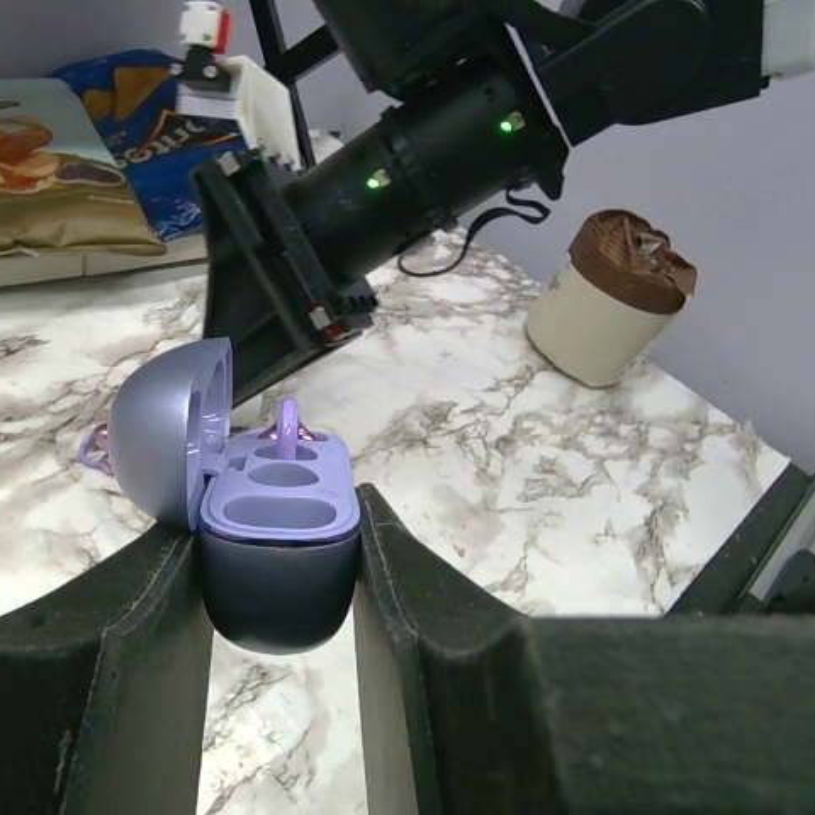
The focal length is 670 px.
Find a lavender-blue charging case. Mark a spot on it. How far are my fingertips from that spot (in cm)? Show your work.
Where the fingertips would meet: at (286, 499), depth: about 14.9 cm
Lavender-blue charging case: at (274, 522), depth: about 11.3 cm
Forward = object depth - fingertip depth = 11.3 - 14.9 = -3.6 cm
Right of the fingertips: about -0.1 cm
Down from the fingertips: about -0.1 cm
Straight-line distance = sqrt(forward^2 + right^2 + down^2) = sqrt((-3.6)^2 + (-0.1)^2 + (-0.1)^2) = 3.6 cm
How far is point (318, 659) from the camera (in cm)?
33.0
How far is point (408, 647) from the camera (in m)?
0.07
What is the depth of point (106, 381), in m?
0.43
